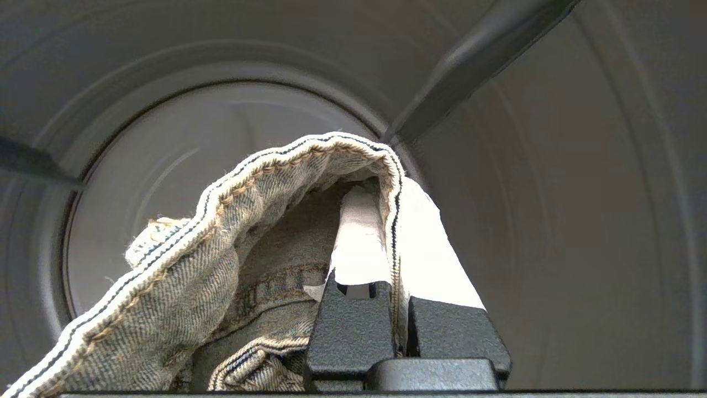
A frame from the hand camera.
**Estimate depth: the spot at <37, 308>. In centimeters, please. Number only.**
55.5

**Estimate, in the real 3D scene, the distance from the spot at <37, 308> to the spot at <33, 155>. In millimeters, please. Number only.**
238

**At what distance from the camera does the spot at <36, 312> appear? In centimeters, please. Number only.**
55.2

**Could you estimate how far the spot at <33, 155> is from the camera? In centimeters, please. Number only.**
52.7

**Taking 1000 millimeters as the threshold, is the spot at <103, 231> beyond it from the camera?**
no

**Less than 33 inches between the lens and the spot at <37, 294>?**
yes

